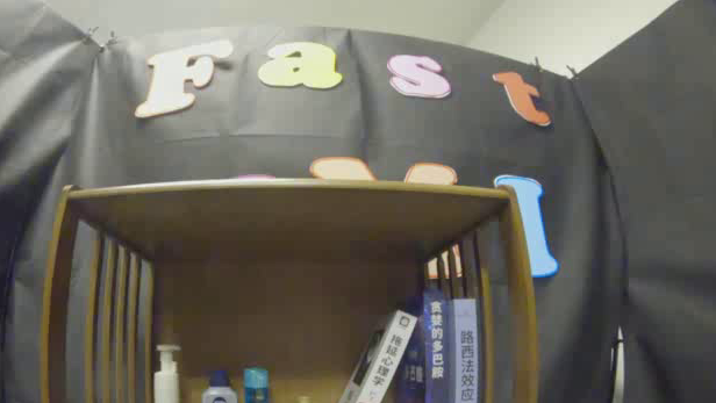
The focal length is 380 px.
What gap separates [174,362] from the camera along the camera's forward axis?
1.736 feet

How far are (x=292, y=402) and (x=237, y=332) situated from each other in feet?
0.604

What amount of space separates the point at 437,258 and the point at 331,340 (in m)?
0.266

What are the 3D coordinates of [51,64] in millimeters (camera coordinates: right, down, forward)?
(-848, -575, 801)

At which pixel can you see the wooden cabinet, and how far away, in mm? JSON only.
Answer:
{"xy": [290, 357], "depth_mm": 634}

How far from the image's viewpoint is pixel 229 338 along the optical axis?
63.1 centimetres

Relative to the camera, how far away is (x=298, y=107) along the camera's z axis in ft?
3.185

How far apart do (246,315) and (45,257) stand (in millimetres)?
488

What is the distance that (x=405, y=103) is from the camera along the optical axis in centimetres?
103.9

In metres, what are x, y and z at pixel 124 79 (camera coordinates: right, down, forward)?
(-0.673, -0.494, 0.975)

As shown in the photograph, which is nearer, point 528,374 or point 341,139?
point 528,374

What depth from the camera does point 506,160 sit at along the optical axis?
3.298ft

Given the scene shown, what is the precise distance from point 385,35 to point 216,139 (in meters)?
0.732

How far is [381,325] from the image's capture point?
0.618 m

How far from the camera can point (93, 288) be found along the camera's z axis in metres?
0.411

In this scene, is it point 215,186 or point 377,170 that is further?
point 377,170

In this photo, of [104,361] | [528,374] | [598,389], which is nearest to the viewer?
[528,374]

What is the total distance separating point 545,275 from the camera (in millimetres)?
861
